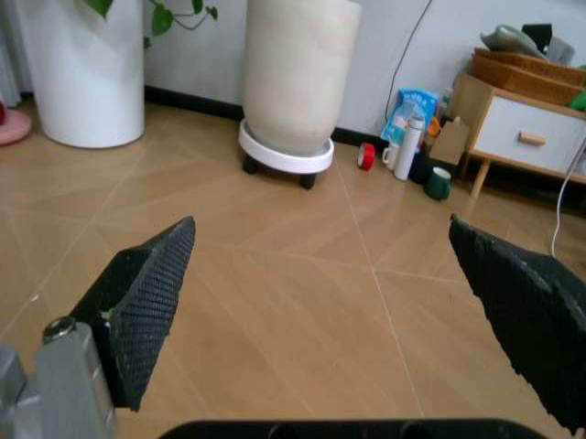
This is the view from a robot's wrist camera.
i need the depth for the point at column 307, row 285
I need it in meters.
0.789 meters from the camera.

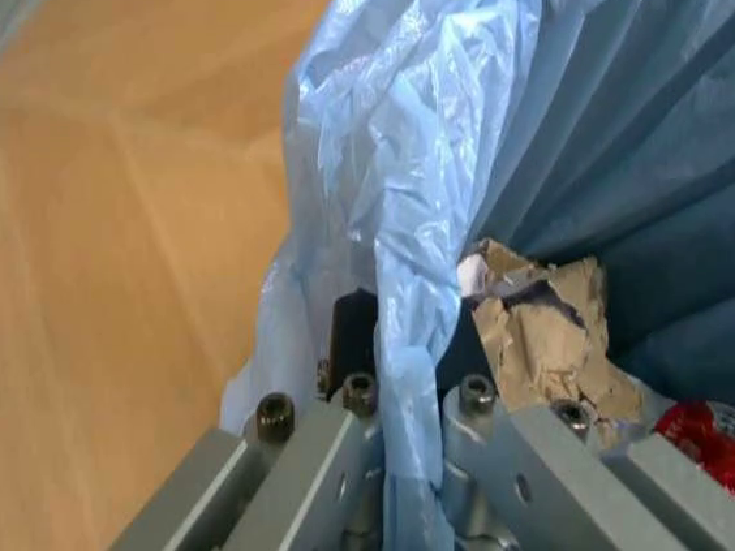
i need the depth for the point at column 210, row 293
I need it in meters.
0.486 meters from the camera.

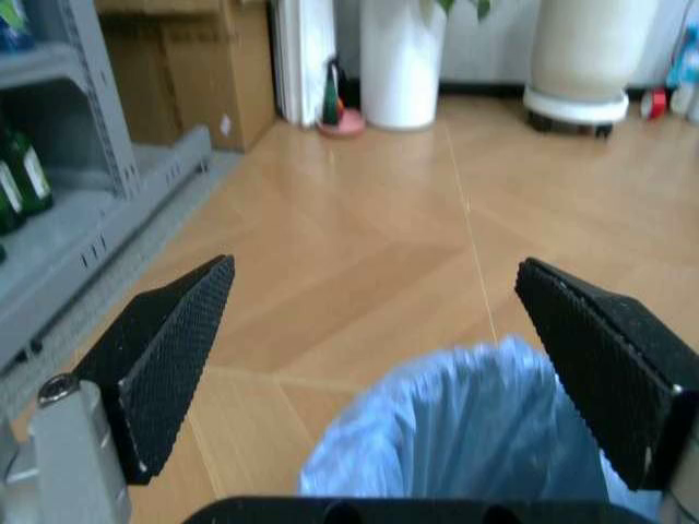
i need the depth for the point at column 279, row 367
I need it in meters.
0.662 meters from the camera.

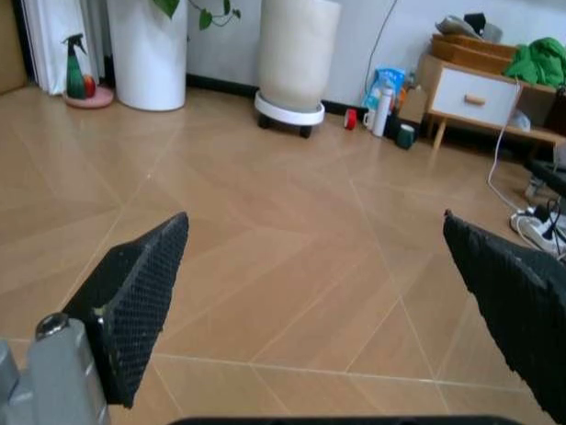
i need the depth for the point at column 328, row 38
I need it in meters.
1.448 meters from the camera.

